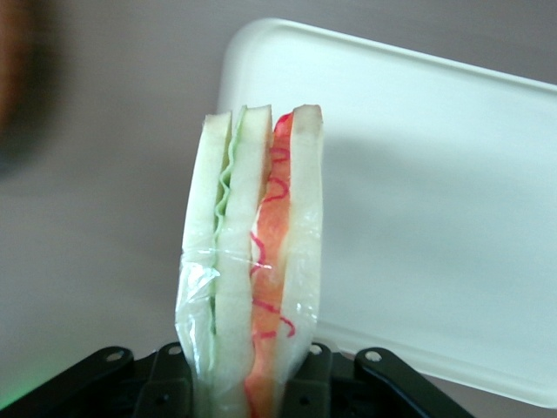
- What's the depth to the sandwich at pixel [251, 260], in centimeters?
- 10 centimeters
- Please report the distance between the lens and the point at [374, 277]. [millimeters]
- 304 millimeters
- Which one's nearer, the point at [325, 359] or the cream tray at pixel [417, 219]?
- the point at [325, 359]
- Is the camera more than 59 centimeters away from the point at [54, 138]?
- no
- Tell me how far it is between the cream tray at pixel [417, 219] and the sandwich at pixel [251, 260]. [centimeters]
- 21 centimeters
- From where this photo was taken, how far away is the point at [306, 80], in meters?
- 0.25 meters
